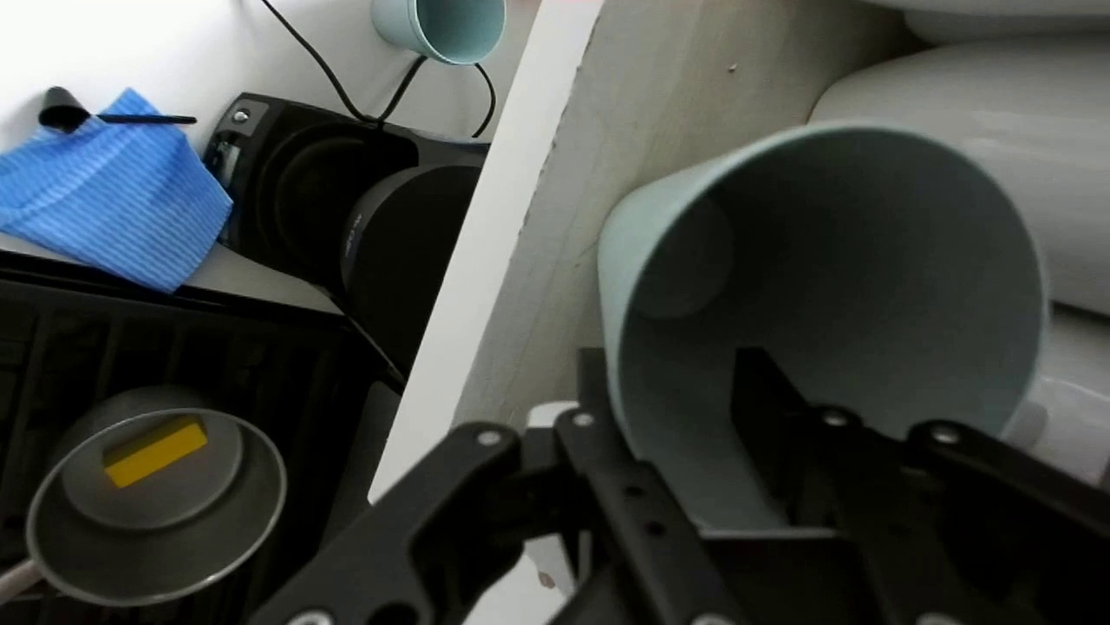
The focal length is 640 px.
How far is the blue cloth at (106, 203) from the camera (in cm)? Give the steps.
Real span ≈ 13.0 cm
Endpoints: (84, 262), (137, 124)
Apparent span = √((137 − 84)² + (262 − 124)²) = 148 px
Depth = focal length × real span ÷ apparent span = 640 × 13.0 ÷ 148 = 56.2 cm
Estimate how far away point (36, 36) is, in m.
0.50
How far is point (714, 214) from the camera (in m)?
0.26
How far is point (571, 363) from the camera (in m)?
0.26
